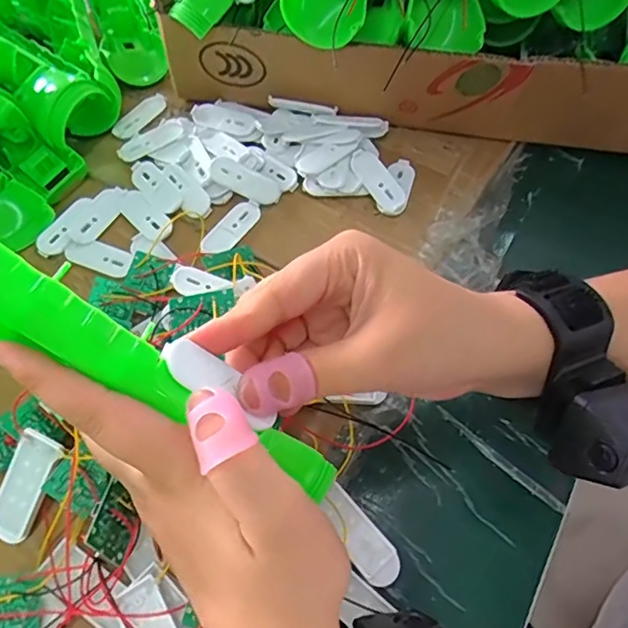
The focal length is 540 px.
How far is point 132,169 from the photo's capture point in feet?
1.246

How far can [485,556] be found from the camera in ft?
0.882

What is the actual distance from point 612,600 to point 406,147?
0.365 meters

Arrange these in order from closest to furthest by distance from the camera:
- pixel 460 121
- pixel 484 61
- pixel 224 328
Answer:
pixel 224 328 < pixel 484 61 < pixel 460 121

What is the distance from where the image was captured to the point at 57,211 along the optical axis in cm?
36.9

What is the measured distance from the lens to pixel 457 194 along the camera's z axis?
1.226 feet

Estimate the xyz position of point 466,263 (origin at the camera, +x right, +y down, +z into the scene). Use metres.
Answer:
(0.100, -0.033, 0.355)

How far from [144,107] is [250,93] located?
0.280 ft

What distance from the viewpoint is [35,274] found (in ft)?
0.552

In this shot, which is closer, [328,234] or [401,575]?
[401,575]

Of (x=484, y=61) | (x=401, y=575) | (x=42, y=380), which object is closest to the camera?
(x=42, y=380)

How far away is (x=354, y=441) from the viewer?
29.4 cm

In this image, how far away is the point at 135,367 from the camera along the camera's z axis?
0.183 m

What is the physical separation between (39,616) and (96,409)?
0.128 meters

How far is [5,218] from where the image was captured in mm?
352

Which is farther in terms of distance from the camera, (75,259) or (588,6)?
(588,6)

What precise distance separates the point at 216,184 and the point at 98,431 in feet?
0.742

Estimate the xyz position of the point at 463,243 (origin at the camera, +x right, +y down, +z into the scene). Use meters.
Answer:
(0.099, -0.047, 0.360)

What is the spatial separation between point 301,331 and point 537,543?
0.162 m

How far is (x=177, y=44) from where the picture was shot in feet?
1.227

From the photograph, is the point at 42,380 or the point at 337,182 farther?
the point at 337,182

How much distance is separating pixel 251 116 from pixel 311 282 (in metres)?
0.232

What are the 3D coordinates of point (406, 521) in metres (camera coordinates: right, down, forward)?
(0.048, 0.107, 0.279)
